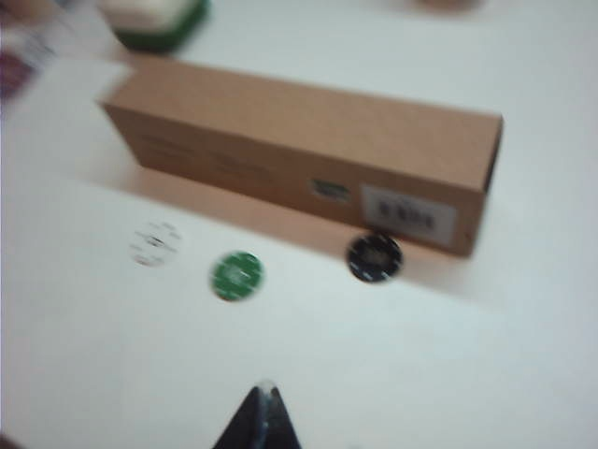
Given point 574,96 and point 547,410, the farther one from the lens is point 574,96.
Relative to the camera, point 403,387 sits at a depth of 0.248 m.
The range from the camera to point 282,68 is 0.434 m.
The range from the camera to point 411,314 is 0.271 m.
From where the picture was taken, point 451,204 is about 0.251 m away.
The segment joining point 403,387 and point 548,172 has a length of 0.193 m.
